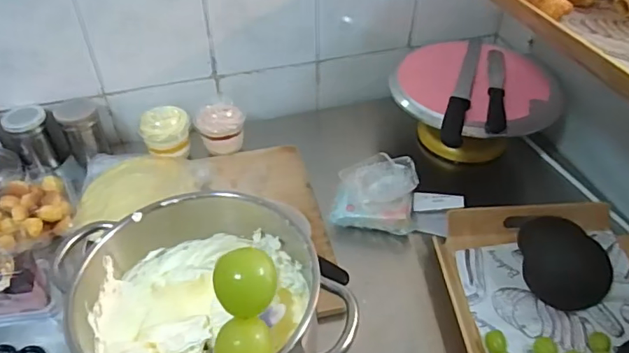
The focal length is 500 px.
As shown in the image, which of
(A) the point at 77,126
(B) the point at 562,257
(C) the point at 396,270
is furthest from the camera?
(A) the point at 77,126

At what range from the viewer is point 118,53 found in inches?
34.54

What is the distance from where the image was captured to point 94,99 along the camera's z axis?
2.982 ft

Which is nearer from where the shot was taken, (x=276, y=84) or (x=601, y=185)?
(x=601, y=185)

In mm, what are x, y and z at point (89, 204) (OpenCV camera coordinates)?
(-363, 45, 815)

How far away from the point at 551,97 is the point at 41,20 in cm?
83.0

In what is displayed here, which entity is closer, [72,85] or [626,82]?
[626,82]

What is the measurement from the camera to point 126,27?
2.801 ft

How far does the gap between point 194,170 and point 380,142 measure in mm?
415

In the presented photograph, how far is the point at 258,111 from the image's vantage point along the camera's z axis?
101.4 cm

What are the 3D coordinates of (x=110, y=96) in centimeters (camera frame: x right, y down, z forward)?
(-37.4, -14.8, 92.4)

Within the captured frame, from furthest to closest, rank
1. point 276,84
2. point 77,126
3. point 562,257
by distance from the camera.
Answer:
point 276,84 > point 77,126 > point 562,257

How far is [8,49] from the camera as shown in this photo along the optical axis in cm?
81.0

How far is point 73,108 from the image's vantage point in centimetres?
87.2

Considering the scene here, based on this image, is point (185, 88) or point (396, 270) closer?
point (396, 270)

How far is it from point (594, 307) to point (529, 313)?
8.8cm

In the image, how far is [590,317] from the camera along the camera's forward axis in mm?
672

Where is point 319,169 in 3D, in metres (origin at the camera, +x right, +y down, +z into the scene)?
(0.011, -0.016, 1.110)

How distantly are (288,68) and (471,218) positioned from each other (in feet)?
1.48

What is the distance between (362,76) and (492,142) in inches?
11.16

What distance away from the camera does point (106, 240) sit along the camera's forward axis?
1.691ft

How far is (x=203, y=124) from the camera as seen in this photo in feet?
2.87

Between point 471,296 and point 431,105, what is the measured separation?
0.32 metres
